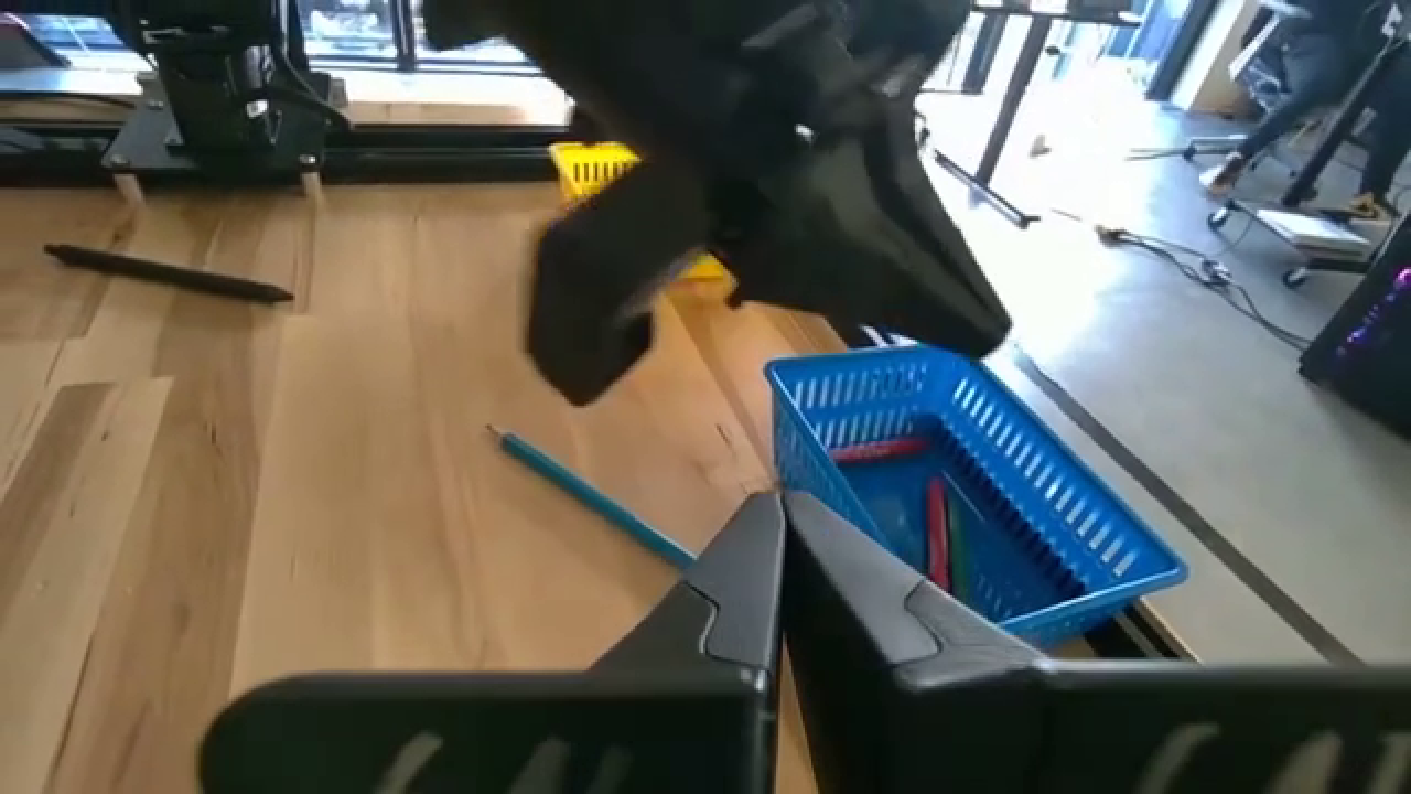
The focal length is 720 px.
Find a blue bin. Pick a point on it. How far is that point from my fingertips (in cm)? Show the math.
Where the fingertips would meet: pixel (788, 520), depth ≈ 10.9 cm
Blue bin: pixel (1065, 559), depth ≈ 30.7 cm
Forward = object depth - fingertip depth = 30.7 - 10.9 = 19.8 cm
Right of the fingertips ≈ 13.9 cm
Down from the fingertips ≈ 5.1 cm
Straight-line distance = √(forward² + right² + down²) = √(19.8² + 13.9² + 5.1²) = 24.7 cm
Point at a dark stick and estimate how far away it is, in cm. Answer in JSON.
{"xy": [80, 256], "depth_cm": 39.7}
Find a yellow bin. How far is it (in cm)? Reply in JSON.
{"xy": [589, 164], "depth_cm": 50.0}
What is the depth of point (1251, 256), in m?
2.889
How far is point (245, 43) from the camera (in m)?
0.461
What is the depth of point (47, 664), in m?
0.232
